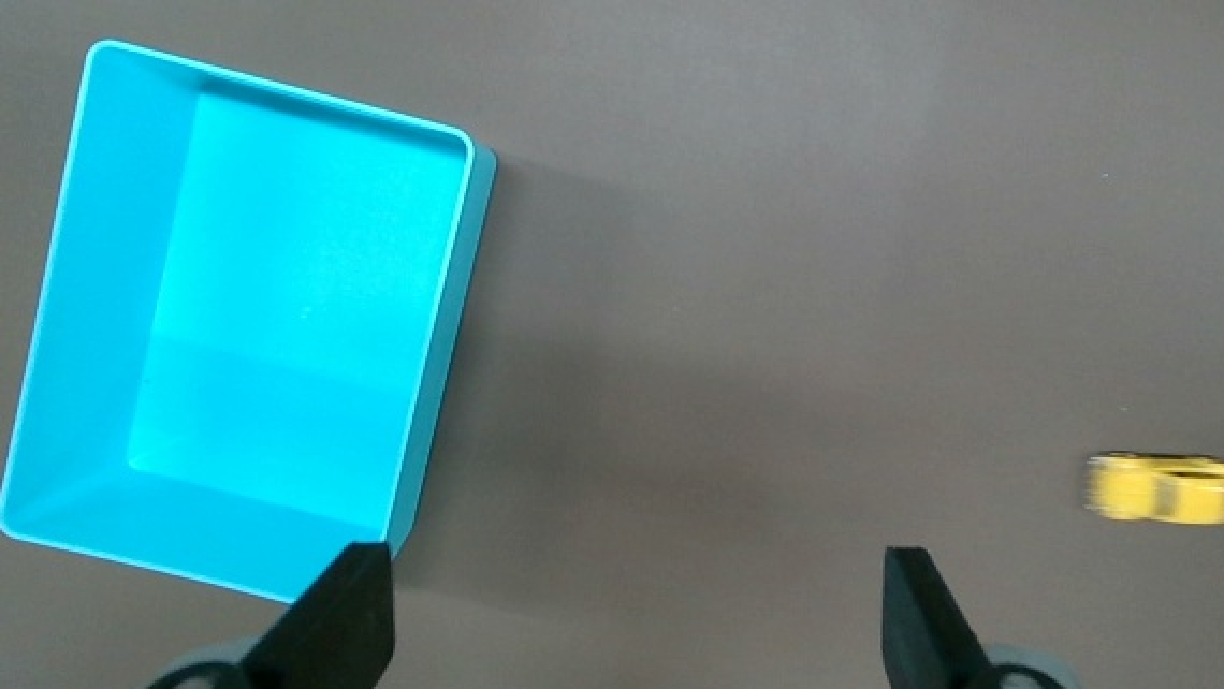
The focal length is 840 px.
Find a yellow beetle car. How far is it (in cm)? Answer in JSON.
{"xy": [1171, 488], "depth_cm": 60.8}
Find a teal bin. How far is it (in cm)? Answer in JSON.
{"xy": [265, 241], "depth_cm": 59.9}
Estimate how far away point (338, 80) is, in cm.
58.7
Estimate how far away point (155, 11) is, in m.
0.582
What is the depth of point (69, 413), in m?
0.547
